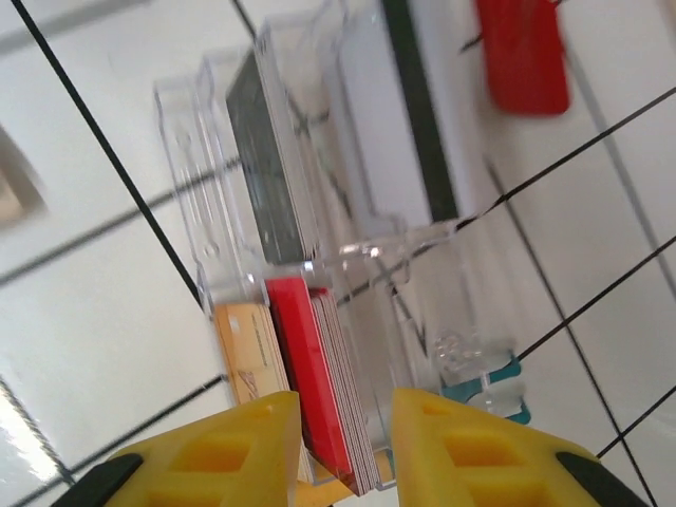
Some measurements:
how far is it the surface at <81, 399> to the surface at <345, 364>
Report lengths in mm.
approx. 144 millimetres
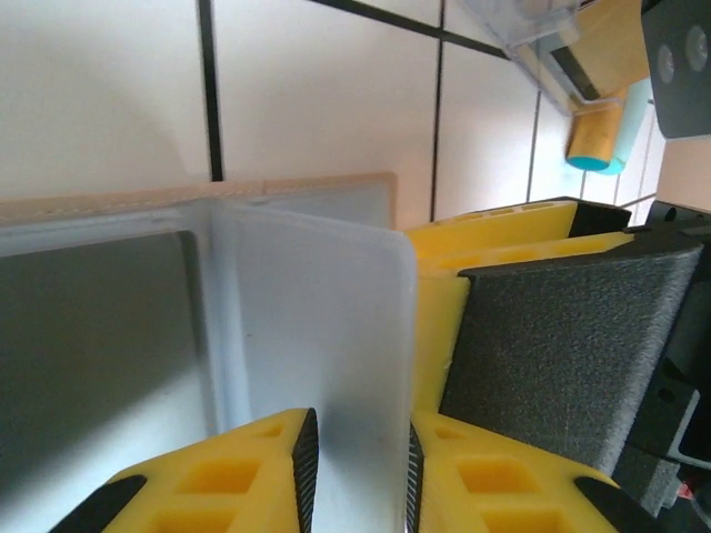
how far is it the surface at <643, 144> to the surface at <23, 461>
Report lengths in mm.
approx. 532 millimetres
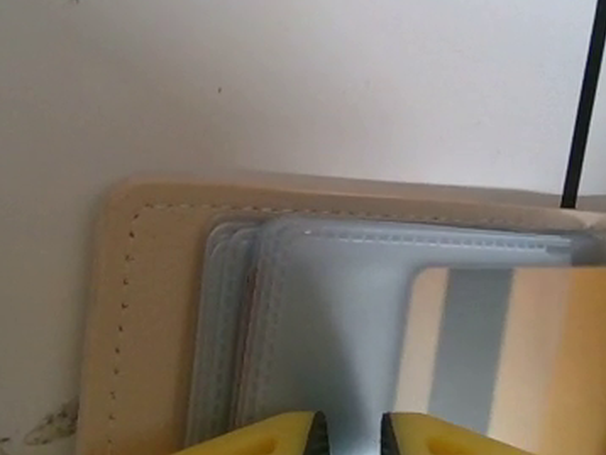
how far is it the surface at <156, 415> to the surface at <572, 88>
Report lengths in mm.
approx. 85 millimetres
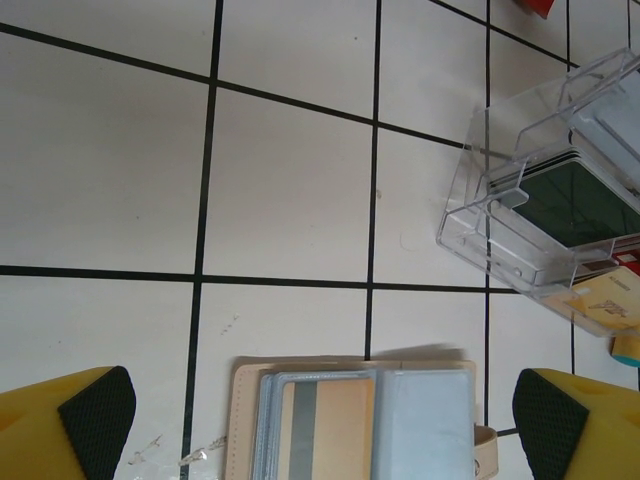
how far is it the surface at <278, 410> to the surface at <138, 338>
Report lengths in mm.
approx. 75 millimetres
